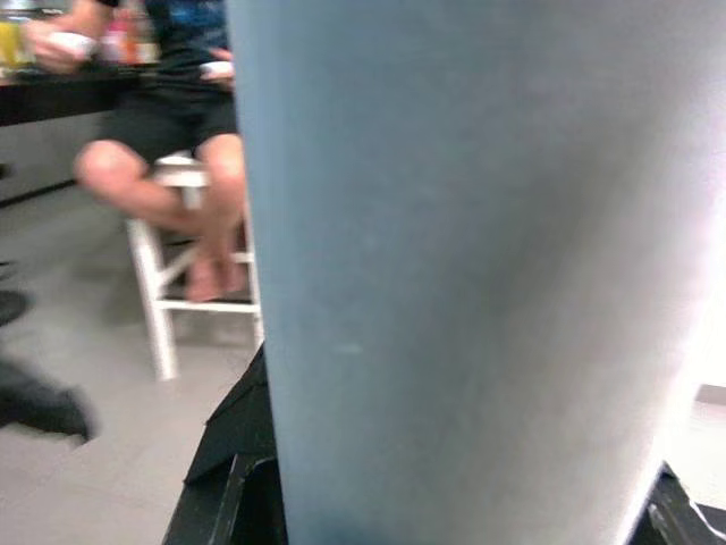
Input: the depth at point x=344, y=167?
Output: 0.045 m.
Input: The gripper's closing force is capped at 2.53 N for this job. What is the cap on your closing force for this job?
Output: Your closing force is capped at 2.53 N.
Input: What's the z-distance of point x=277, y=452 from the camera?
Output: 0.061 m.
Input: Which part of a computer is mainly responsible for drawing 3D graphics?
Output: The graphics processor (GPU)
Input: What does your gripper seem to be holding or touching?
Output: A large, smooth grey object sits between the black gripper parts, but it's not clear whether they are touching it.
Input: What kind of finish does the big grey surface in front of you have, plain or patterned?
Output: Plain and smooth
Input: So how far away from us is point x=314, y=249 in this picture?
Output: 0.049 m.
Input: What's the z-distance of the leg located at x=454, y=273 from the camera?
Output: 0.046 m.
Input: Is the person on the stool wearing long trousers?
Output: No, the person is wearing shorts.
